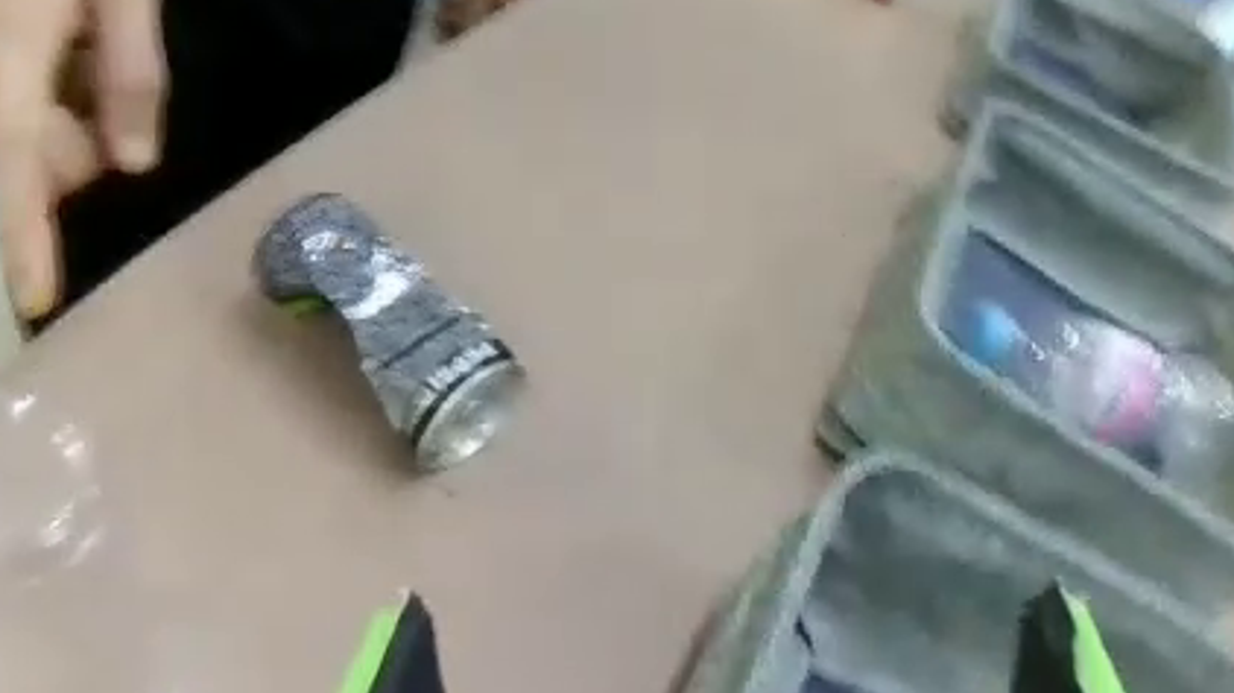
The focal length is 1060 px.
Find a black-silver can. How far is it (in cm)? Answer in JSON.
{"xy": [440, 372], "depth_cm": 36.7}
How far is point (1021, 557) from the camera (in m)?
0.36
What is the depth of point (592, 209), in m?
0.53
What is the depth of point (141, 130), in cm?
32.4
